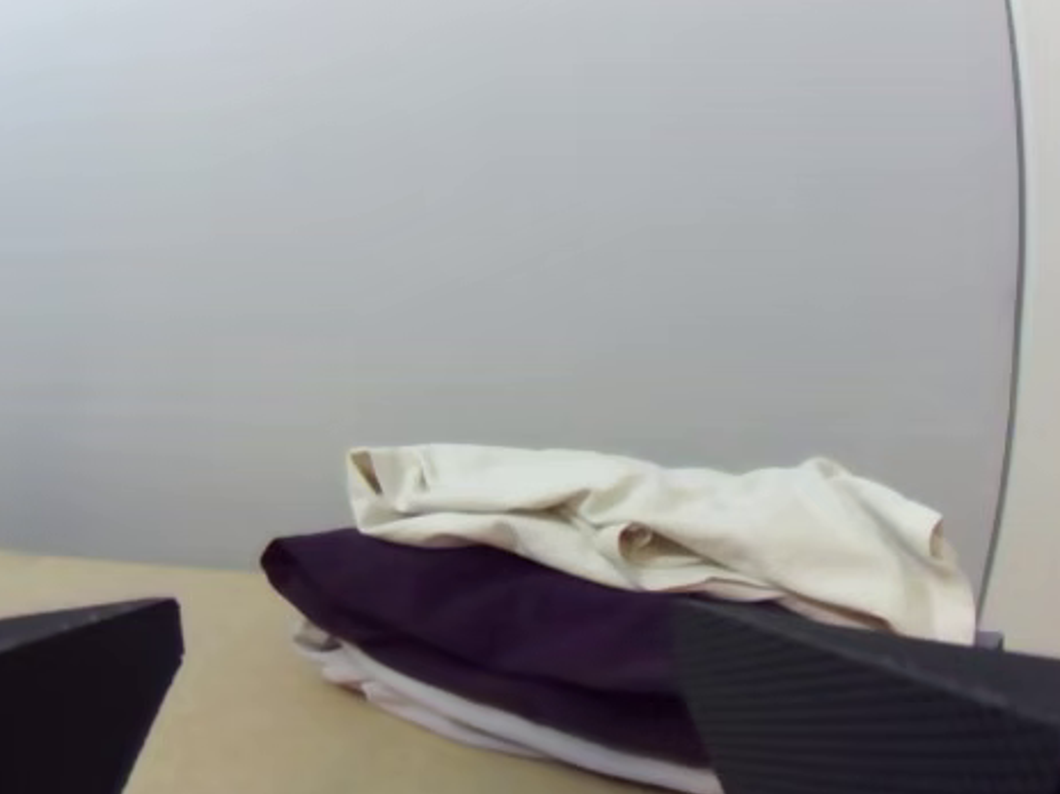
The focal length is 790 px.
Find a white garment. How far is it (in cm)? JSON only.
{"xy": [809, 538], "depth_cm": 30.0}
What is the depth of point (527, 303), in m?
0.661
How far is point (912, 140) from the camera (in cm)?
61.9
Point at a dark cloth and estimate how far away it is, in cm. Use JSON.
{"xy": [548, 646], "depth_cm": 32.6}
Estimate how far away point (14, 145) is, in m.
0.646
